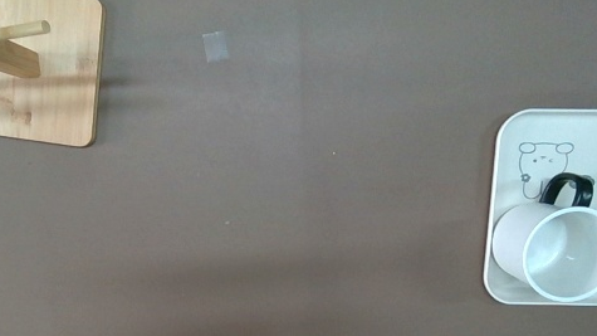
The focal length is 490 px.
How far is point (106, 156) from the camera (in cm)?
55.8
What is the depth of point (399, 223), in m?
0.559
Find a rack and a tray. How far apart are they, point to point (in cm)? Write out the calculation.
Rack: at (25, 61), depth ≈ 50.9 cm
Tray: at (590, 142), depth ≈ 53.4 cm
Difference in the image plane ≈ 61.8 cm
Depth difference = 53.4 - 50.9 = 2.5 cm
Straight-line distance = √(difference in the image plane² + depth difference²) = √(61.8² + 2.5²) = 61.9 cm
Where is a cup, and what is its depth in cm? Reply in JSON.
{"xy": [558, 256], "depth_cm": 55.9}
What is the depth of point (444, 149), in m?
0.542
